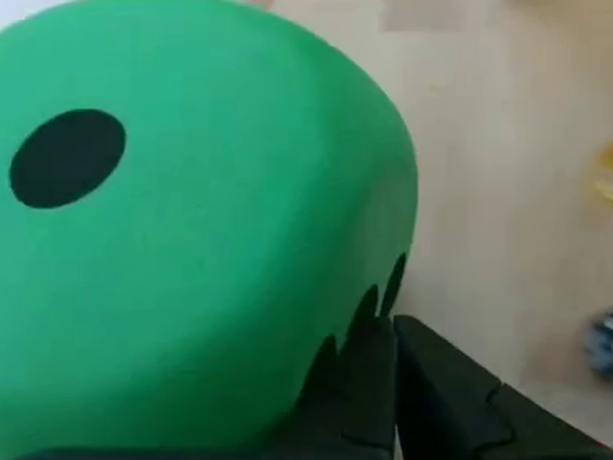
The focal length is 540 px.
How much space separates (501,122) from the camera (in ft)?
0.542

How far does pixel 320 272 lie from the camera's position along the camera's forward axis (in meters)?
0.071

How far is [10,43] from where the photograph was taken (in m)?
0.092

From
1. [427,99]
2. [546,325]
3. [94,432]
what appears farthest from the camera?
[427,99]

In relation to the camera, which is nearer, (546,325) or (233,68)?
(233,68)

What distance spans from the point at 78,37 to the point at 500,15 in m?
0.152

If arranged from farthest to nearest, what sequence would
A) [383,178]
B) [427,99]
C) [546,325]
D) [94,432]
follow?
[427,99]
[546,325]
[383,178]
[94,432]

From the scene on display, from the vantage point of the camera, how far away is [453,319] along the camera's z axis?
0.138m

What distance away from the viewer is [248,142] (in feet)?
0.244

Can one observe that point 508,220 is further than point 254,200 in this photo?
Yes

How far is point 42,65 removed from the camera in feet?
0.289

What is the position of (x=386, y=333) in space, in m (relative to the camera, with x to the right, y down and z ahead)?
(0.014, 0.018, 0.094)

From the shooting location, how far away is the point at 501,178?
15.6 centimetres

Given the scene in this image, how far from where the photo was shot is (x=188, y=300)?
0.213 feet

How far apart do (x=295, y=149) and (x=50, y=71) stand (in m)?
0.043

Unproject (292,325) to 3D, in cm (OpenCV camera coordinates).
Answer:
(-0.2, 1.2, 6.9)

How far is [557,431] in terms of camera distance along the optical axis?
60 millimetres

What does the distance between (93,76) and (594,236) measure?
128mm

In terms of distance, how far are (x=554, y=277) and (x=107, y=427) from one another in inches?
4.63

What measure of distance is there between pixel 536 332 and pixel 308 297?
8.8 centimetres

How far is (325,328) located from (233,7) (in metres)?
0.054

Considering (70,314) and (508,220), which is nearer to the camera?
(70,314)

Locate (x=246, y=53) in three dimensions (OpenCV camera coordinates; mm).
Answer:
(-9, -27, 82)
